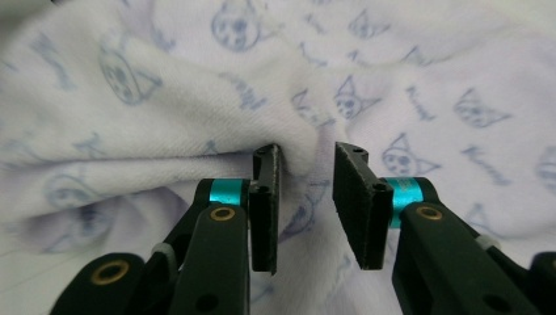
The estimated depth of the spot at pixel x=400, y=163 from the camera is 153 millimetres.
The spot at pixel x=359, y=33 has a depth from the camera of 209 millimetres.
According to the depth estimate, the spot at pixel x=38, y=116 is 124 millimetres from the camera.
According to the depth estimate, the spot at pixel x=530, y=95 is 171 millimetres from the camera.
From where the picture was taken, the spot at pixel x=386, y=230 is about 75 millimetres away.
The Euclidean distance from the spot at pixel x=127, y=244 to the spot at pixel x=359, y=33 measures 200 millimetres.
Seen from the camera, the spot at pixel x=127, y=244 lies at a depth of 126 millimetres.
